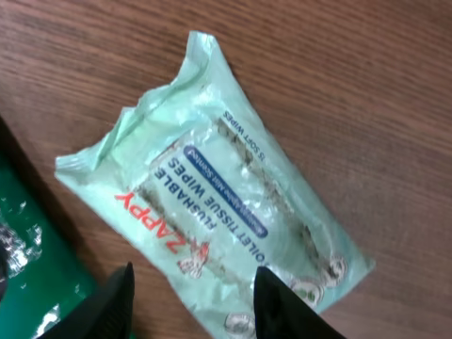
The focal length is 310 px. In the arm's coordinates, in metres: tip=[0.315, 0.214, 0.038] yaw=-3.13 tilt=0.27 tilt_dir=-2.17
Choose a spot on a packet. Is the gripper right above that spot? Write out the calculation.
Packet: pixel (189, 179)
Spot straight below the gripper: (180, 231)
Offset right in the image ≈ 0.004 m
Offset up in the image ≈ 0.023 m
Image right, in the arm's axes = (cos(yaw), sin(yaw)) = (cos(-3.13), sin(-3.13)) = (-1.000, -0.012)
Image up, in the arm's axes = (-sin(yaw), cos(yaw)) = (0.012, -1.000)
Move = offset right × image right + offset up × image up = 0.004 × (-1.000, -0.012) + 0.023 × (0.012, -1.000) = (-0.004, -0.023) m
New position = tip + move = (0.315, 0.214) + (-0.004, -0.023) = (0.311, 0.191) m
Length of the move = √((-0.004)² + (-0.023)²) = 0.023 m
Lined up (within 0.02 m)? 0.023 ≥ 0.02, so no
